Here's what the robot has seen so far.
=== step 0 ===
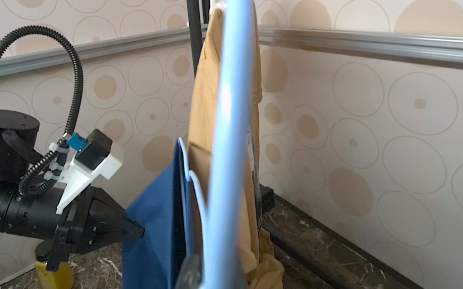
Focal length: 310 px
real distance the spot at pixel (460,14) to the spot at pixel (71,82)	74.4 cm
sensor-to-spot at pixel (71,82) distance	67.5 cm
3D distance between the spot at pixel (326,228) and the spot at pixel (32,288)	65.3 cm
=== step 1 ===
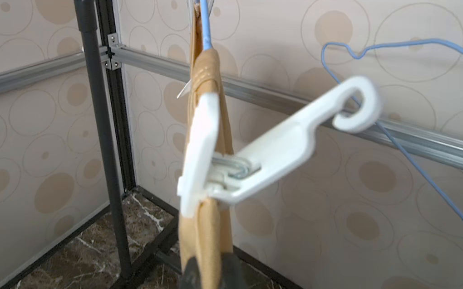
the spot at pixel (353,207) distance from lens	61.2 cm
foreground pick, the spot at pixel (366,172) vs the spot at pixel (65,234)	the spot at pixel (366,172)
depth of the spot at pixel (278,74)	55.9 cm
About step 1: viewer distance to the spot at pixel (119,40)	75.2 cm
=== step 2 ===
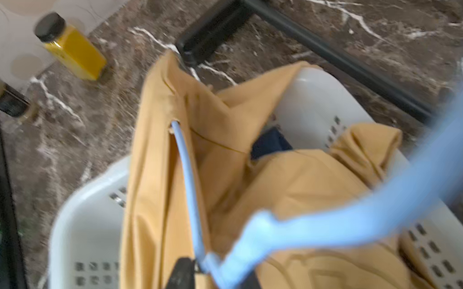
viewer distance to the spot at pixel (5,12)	48.8 cm
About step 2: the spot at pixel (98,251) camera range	27.8 cm
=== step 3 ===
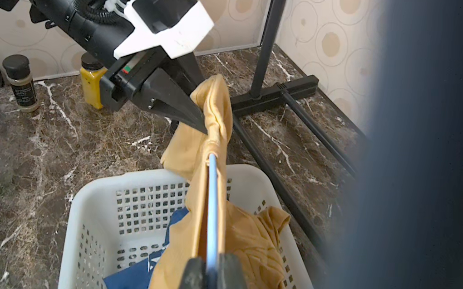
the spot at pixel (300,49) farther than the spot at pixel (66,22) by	61.0 cm
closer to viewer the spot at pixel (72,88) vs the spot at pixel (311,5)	the spot at pixel (72,88)
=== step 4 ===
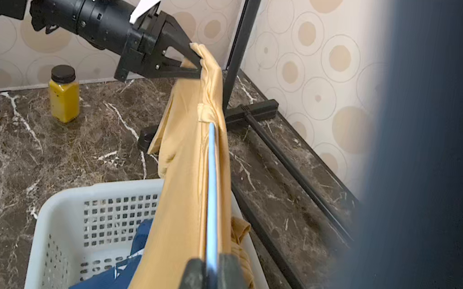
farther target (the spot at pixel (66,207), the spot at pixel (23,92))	the spot at pixel (23,92)
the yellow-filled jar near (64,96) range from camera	56.4 cm
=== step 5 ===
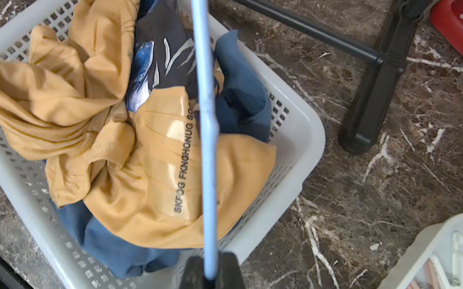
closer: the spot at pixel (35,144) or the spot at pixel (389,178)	the spot at pixel (35,144)
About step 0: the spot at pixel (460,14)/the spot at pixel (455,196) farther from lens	the spot at pixel (455,196)
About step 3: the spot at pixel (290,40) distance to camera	88.2 cm
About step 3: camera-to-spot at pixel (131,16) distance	20.2 cm
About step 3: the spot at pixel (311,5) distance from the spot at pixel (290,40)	12.1 cm
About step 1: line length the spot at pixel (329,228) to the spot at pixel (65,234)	69.8 cm
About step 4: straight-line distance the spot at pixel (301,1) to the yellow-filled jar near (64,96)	59.6 cm
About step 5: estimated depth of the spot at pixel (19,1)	45.3 cm
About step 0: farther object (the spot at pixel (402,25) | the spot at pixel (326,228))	the spot at pixel (326,228)
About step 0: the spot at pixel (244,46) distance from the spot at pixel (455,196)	62.4 cm
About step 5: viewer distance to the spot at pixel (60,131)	24.5 cm
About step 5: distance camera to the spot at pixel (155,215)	25.1 cm
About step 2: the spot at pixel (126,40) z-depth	48.9 cm
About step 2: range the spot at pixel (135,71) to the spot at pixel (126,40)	7.5 cm
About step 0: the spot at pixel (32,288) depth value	65.0 cm
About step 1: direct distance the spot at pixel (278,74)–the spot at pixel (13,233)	70.9 cm
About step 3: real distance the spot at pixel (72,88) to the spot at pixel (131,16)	51.4 cm
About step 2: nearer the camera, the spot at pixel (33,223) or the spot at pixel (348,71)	the spot at pixel (348,71)
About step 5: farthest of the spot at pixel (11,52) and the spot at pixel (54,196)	the spot at pixel (11,52)
